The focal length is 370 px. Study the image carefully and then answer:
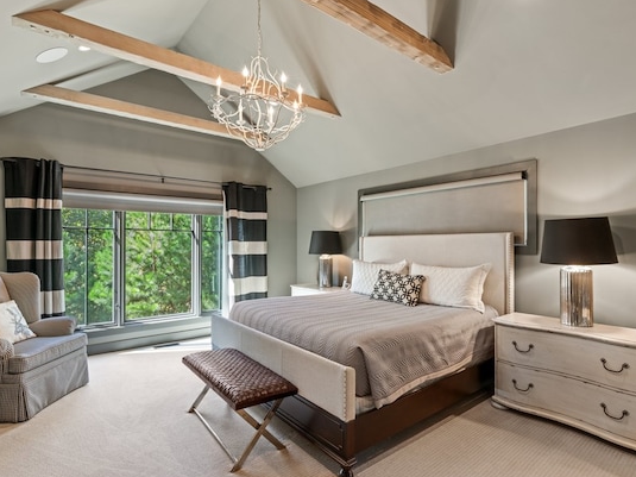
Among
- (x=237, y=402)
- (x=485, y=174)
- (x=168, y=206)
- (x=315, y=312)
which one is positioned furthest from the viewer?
(x=168, y=206)

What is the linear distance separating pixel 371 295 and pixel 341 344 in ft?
5.26

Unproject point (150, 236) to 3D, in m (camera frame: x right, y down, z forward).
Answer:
(-2.18, -0.03, 4.77)

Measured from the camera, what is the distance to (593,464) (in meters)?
2.13

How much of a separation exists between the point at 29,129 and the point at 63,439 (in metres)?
3.20

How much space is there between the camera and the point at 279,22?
351 cm

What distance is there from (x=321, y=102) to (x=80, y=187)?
2857 mm

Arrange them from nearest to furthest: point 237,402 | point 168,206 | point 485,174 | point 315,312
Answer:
1. point 237,402
2. point 315,312
3. point 485,174
4. point 168,206

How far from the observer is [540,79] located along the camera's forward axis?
2781 mm

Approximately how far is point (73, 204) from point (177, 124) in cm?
148

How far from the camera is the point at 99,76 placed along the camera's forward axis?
12.9ft

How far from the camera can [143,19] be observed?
125 inches

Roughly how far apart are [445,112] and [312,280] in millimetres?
3180

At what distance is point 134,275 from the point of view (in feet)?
15.3

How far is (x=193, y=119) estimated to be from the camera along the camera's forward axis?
4187 millimetres

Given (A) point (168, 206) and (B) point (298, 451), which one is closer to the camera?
(B) point (298, 451)

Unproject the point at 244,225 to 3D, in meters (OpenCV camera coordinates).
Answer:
(-1.06, -0.19, 5.29)

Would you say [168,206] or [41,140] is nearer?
[41,140]

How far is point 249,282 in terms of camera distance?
5.29 m

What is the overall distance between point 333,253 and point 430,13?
3.03m

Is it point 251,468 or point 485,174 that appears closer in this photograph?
point 251,468

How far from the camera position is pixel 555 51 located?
2.56 m

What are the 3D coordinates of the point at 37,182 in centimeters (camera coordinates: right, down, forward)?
(-293, -58, 384)
